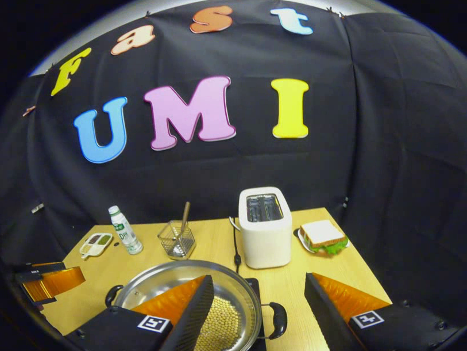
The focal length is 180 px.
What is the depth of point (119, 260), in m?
0.505
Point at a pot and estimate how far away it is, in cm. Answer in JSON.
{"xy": [167, 275], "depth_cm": 33.5}
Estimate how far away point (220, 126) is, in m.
0.712
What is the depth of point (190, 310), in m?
0.083
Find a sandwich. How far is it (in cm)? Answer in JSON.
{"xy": [325, 239], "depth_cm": 48.4}
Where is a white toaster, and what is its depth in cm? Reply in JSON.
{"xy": [264, 213], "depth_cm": 46.9}
